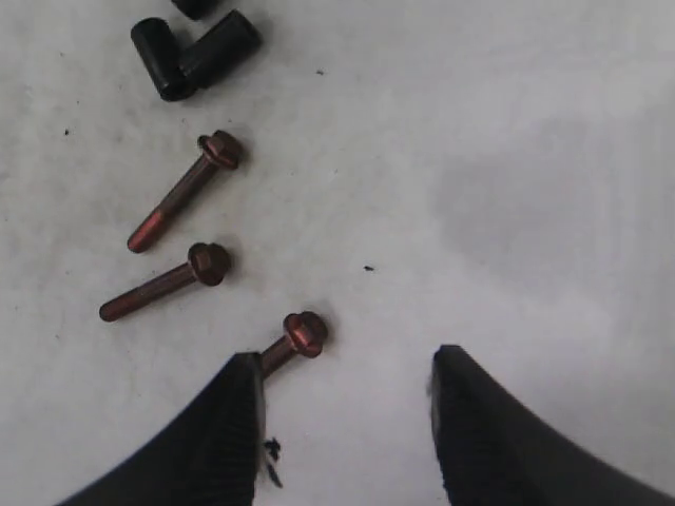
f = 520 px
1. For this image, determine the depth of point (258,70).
22.1 cm
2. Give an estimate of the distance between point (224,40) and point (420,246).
11.4 cm
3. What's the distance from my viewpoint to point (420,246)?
19.8 cm
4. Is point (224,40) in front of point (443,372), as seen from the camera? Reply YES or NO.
NO
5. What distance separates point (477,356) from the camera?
19.1 cm
